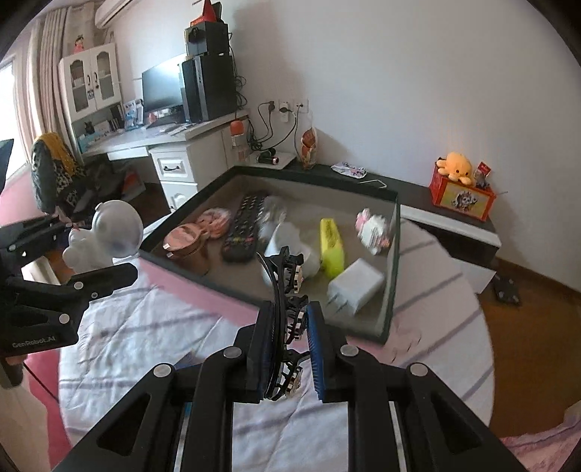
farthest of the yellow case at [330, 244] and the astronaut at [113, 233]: the yellow case
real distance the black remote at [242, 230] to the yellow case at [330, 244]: 11.8 cm
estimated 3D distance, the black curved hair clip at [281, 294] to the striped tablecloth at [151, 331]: 18.4 cm
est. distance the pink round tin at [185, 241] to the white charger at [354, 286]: 18.6 cm
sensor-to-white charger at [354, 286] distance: 22.2 cm
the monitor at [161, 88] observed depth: 113.3 cm
